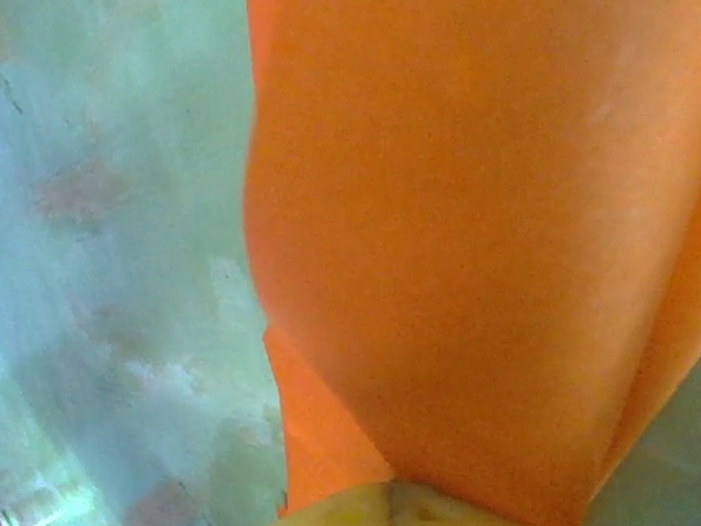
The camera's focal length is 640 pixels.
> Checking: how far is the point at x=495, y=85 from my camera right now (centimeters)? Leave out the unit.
6.1
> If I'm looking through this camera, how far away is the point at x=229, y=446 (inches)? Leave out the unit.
5.3
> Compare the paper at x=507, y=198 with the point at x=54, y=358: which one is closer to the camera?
paper at x=507, y=198
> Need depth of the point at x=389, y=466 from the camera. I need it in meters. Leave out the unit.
0.091
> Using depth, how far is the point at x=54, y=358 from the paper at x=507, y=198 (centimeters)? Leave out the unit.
19.8
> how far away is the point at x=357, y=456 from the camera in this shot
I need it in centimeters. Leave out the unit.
9.6
